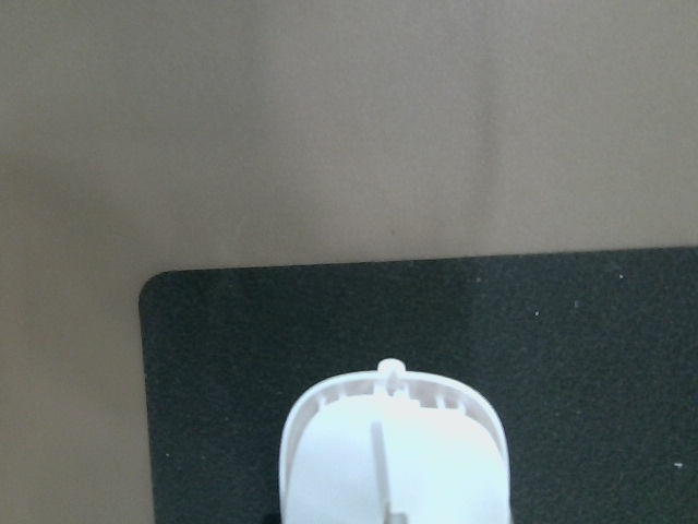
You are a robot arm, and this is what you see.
[request] Tell me the distance from the camera to the spot at pixel (119, 499). No need to be exact.
[reply] 18cm
[request] Give the depth of the spot at pixel (19, 347) relative to the camera. No need to be exact.
[reply] 17cm
[request] I need the actual distance from the spot at pixel (371, 205) to the spot at pixel (119, 499), not the on-screen one. No need to be exact.
[reply] 14cm
[request] The spot at pixel (586, 298) to the spot at pixel (44, 140), how far? No need to be exact.
[reply] 19cm
[request] Tell me the distance from the viewpoint to the spot at pixel (371, 205). No need to be exact.
[reply] 17cm
[request] the depth at the spot at pixel (263, 24)? No need to be exact.
[reply] 17cm
[request] At what distance from the camera does the spot at pixel (44, 140) appear? No need to be exact.
[reply] 17cm
[request] Please give distance of the spot at pixel (19, 347) from the spot at pixel (313, 194). No need to be exact.
[reply] 11cm
